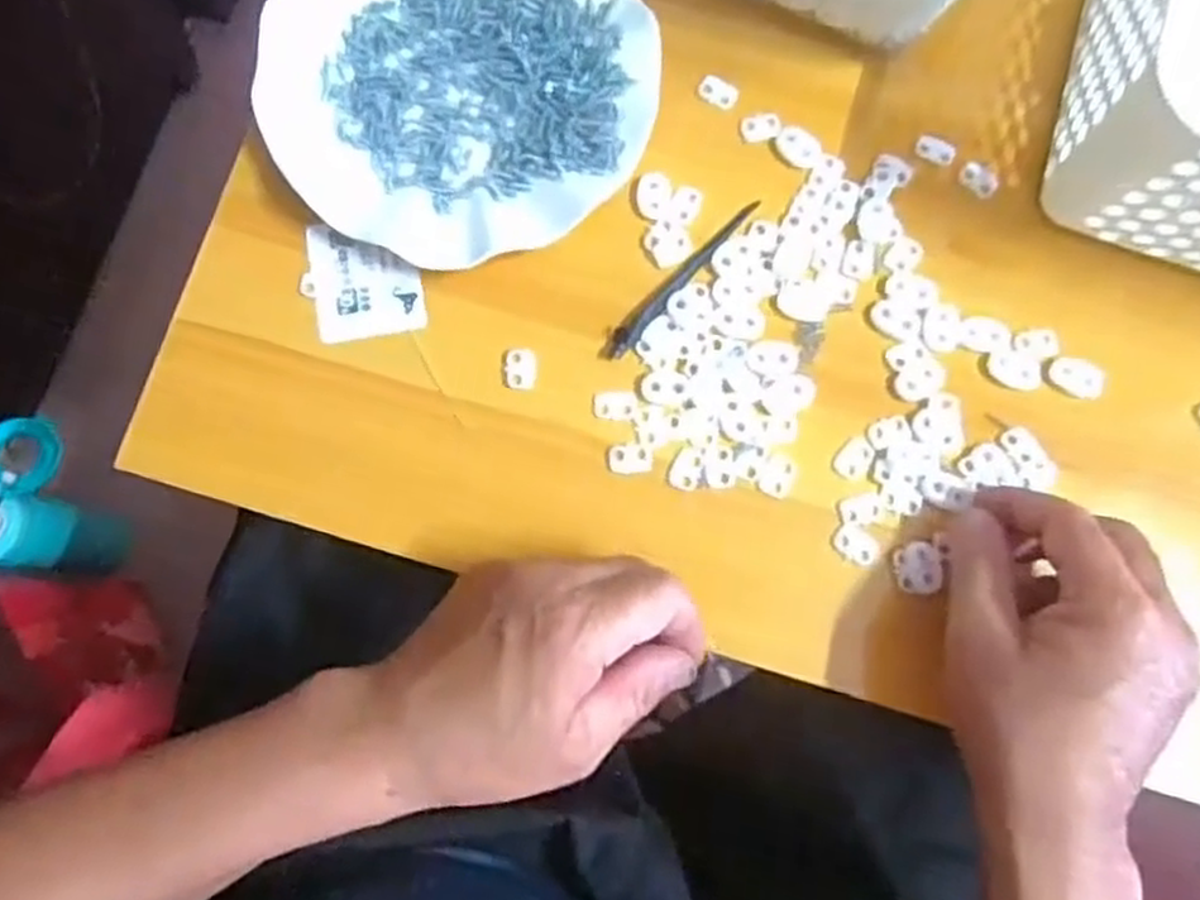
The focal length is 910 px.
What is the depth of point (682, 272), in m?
0.425
